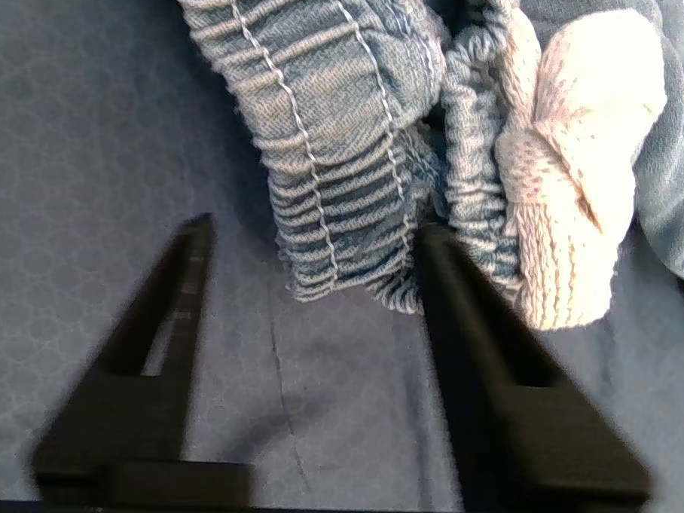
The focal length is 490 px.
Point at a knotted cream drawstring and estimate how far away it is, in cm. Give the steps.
Position in the image: (573, 173)
Edges: (579, 326), (581, 17)
Span in pixels = sqrt((581 - 579)^2 + (326 - 17)^2) = 309 px
Actual span ≈ 8.2 cm
Distance = focal length * actual span / span in pixels = 490 * 8.2 / 309 = 13.0 cm
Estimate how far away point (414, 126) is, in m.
0.138
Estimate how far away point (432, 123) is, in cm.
13.9
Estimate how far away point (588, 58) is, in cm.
12.0
